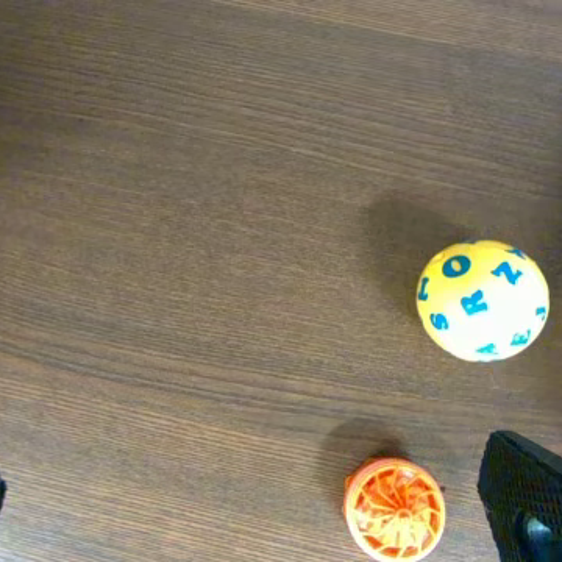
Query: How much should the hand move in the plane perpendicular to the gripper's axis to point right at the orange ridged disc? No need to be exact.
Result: You point straight at the orange ridged disc after moving 8cm right and 15cm down.
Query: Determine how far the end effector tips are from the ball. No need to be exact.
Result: The straight-line distance between the gripper tips and the ball is 20cm.
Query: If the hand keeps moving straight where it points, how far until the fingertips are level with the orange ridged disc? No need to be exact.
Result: The fingertips would draw level with the orange ridged disc after a forward move of 12cm.
